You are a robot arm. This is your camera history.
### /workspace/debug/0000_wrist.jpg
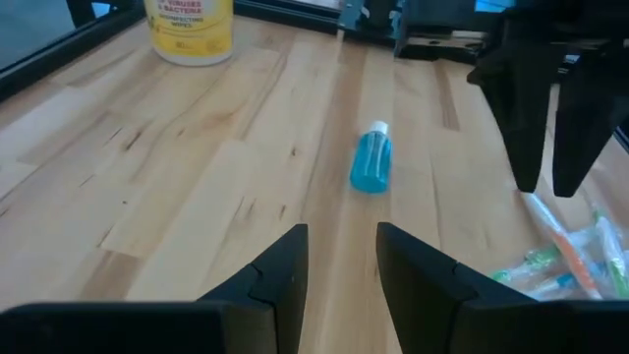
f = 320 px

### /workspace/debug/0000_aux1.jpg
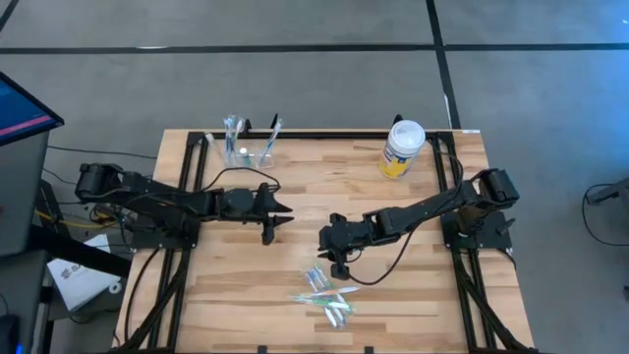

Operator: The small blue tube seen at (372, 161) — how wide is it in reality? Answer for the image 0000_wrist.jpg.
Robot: 3.5 cm.
